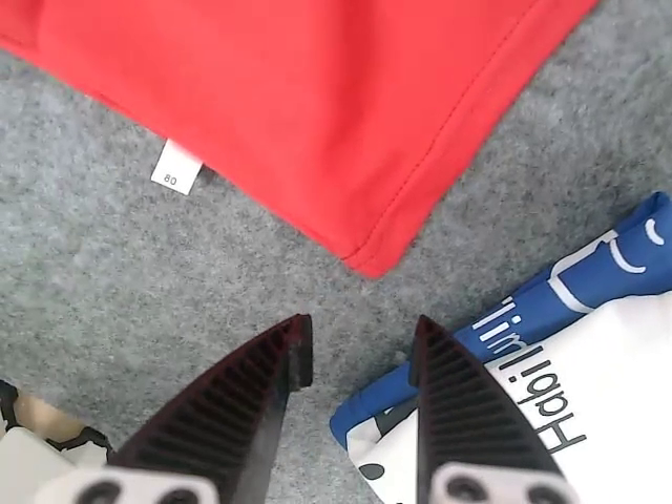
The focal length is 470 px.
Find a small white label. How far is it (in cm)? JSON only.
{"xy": [174, 168], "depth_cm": 18.3}
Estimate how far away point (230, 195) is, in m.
0.190
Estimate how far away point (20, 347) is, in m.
0.218
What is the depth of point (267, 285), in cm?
20.7
